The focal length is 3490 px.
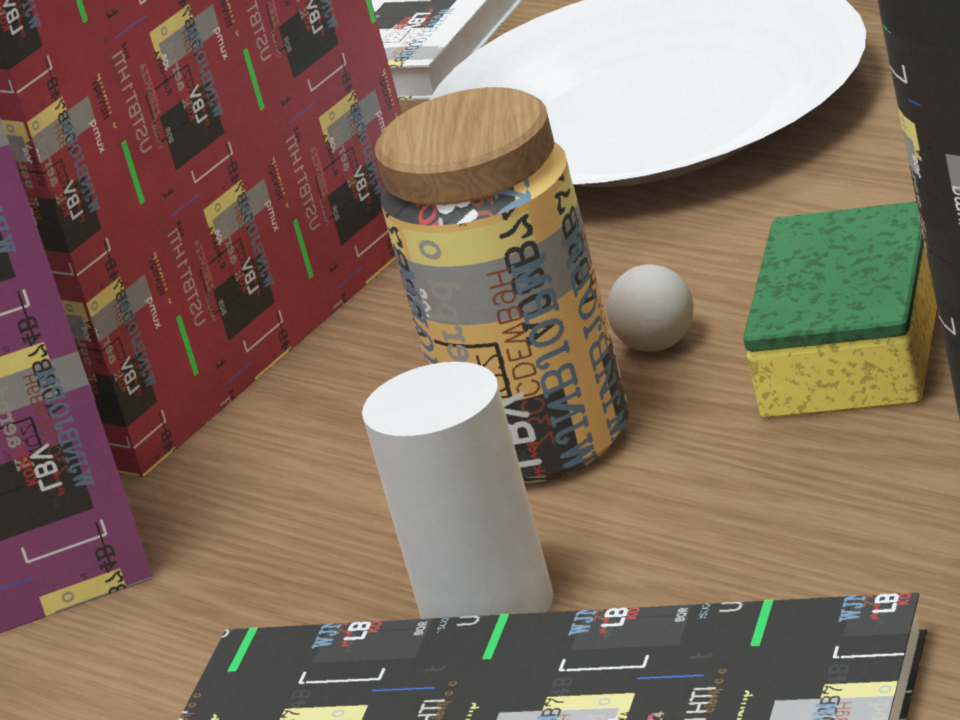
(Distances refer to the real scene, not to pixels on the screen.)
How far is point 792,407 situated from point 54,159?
0.268m

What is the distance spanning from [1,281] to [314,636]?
0.155 metres

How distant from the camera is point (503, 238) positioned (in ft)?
3.756

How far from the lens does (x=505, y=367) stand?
1167 mm

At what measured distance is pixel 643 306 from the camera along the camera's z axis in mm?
1236

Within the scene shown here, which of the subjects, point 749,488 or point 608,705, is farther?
point 749,488

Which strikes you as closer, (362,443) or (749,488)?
(749,488)

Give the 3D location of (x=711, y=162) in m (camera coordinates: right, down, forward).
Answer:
(0.091, -0.077, 1.371)

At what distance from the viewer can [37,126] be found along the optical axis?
1.198 meters

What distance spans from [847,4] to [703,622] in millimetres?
428

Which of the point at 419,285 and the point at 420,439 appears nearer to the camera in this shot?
the point at 420,439

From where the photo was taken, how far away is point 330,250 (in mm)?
1334

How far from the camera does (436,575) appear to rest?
1.106 m

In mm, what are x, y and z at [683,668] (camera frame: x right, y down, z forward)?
(61, 93, 1052)

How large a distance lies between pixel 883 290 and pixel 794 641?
0.586 feet

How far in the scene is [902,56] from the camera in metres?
1.082

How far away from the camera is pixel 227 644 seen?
44.24 inches
